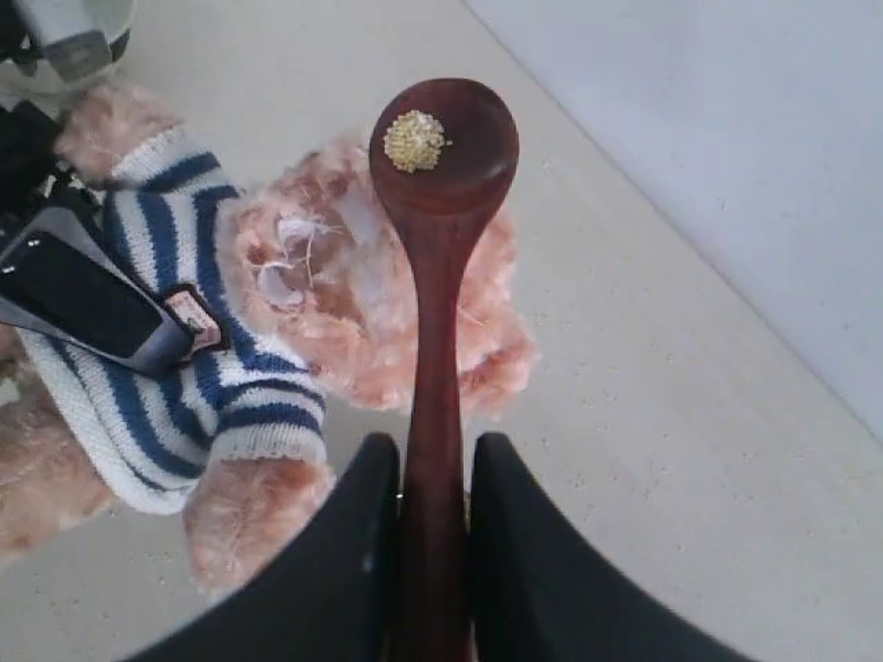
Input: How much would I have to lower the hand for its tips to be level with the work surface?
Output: 271 mm
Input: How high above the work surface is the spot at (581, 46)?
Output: 69 mm
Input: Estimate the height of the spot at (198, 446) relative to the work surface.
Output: 139 mm
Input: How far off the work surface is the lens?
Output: 388 mm
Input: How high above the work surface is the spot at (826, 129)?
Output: 145 mm
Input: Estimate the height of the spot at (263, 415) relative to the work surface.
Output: 160 mm
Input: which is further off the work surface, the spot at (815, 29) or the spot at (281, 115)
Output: the spot at (815, 29)
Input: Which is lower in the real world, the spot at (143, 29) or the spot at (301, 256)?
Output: the spot at (143, 29)
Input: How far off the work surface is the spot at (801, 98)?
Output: 149 mm
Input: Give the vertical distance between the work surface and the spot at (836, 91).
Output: 165 mm
